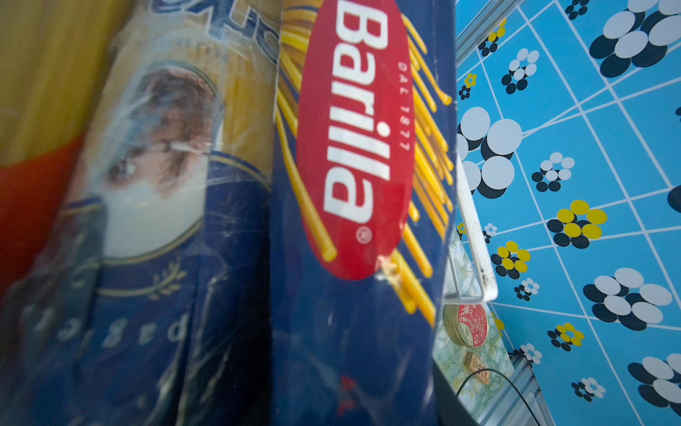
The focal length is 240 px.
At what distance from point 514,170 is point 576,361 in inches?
16.50

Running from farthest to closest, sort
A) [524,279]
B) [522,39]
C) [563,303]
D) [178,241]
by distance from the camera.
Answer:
1. [524,279]
2. [563,303]
3. [522,39]
4. [178,241]

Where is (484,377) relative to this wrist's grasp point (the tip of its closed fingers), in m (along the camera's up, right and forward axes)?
(-0.330, 0.291, 0.444)

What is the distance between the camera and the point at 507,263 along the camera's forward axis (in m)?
0.612

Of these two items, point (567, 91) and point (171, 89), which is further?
point (567, 91)

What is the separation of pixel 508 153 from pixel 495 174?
0.054m

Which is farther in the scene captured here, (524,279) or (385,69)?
(524,279)

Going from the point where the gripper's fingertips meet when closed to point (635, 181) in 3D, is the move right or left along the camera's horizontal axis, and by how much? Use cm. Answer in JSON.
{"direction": "right", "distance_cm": 47.7}

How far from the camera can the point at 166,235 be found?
6.0 cm

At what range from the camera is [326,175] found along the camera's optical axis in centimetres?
6.0

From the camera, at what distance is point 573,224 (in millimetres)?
486

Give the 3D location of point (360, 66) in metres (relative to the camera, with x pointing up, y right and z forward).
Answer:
(0.036, 0.001, 0.069)

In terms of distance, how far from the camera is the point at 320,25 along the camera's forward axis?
0.072 m

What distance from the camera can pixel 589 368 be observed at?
0.512 metres

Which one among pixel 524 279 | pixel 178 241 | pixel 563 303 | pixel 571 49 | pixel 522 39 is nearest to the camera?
pixel 178 241

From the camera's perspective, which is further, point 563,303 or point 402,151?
point 563,303

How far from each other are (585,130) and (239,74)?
0.597m

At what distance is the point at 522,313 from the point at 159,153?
77.5 centimetres

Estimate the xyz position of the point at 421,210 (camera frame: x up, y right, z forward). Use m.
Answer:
(-0.003, 0.018, 0.063)

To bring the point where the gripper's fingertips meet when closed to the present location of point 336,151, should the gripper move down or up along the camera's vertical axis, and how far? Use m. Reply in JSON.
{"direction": "up", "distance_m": 0.062}

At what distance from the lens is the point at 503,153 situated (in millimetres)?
570

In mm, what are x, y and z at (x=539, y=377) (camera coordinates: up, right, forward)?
(-427, 464, 603)

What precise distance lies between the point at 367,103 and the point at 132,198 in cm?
6.5

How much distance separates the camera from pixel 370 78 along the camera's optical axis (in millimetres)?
69

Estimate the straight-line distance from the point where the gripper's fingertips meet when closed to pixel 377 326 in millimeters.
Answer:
48

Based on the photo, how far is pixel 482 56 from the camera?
1.847ft
